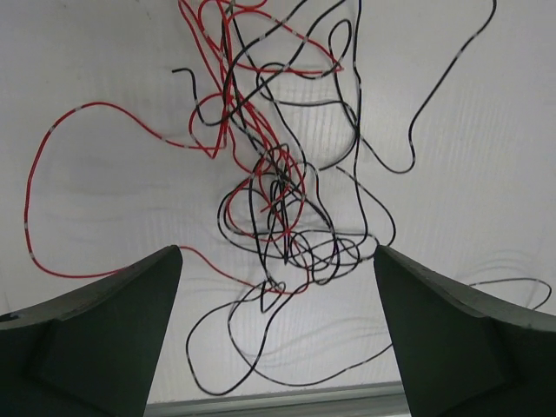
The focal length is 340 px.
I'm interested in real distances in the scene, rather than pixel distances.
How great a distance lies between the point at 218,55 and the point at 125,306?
0.488ft

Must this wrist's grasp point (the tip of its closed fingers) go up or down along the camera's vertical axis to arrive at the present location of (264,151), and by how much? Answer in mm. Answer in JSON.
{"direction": "up", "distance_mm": 59}

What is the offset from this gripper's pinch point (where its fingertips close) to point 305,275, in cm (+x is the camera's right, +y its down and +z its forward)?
(2.8, 2.4, 9.7)

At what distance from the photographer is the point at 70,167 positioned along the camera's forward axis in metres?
0.20

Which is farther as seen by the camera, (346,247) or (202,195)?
(346,247)

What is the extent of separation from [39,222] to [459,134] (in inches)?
10.89

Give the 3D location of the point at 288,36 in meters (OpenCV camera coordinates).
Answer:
(0.011, -0.104, 0.190)

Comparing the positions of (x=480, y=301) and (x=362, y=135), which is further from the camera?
(x=362, y=135)

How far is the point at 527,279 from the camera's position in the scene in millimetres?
277

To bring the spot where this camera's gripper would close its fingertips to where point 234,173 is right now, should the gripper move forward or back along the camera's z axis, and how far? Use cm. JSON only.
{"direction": "forward", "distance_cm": 6.3}

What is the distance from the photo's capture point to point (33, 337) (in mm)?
62

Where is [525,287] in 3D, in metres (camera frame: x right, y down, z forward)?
(0.219, 0.058, 0.280)

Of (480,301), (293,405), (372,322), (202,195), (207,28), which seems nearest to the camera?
(480,301)

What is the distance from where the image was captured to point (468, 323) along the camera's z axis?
7.3cm

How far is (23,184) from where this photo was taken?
7.81 inches

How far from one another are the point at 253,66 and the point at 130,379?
0.17m

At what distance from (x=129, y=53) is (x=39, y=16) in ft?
0.14

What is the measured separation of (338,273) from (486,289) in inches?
5.28

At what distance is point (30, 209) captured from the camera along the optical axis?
0.669ft

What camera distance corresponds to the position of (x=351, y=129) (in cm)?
21.3

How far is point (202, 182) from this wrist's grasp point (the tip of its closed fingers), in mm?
84

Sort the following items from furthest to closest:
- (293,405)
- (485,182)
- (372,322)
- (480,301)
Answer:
1. (293,405)
2. (372,322)
3. (485,182)
4. (480,301)

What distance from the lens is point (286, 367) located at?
0.28 meters

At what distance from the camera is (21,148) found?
0.19m

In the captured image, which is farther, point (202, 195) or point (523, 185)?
point (523, 185)

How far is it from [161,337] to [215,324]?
13.2cm

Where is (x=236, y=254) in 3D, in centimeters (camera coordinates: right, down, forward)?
(-2.3, 2.5, 23.2)
